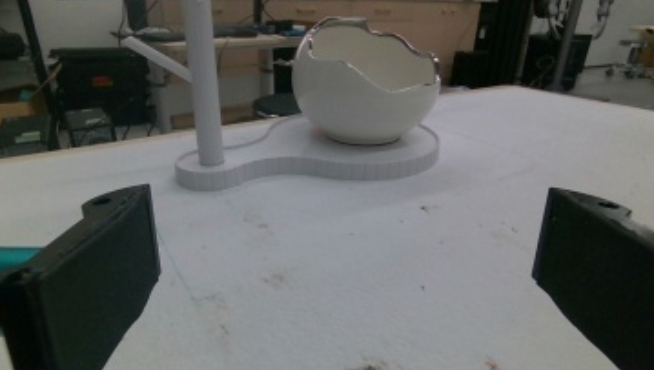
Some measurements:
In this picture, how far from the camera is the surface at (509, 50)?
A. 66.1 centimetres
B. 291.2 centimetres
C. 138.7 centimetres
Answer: C. 138.7 centimetres
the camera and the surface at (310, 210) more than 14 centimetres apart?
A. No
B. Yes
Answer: B. Yes
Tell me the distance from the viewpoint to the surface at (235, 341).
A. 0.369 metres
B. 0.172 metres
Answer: B. 0.172 metres
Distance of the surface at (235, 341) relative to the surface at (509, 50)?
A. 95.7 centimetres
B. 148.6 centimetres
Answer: B. 148.6 centimetres
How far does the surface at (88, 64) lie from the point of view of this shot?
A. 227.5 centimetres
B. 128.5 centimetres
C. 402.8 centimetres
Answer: A. 227.5 centimetres
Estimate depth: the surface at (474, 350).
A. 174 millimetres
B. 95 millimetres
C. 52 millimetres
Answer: A. 174 millimetres
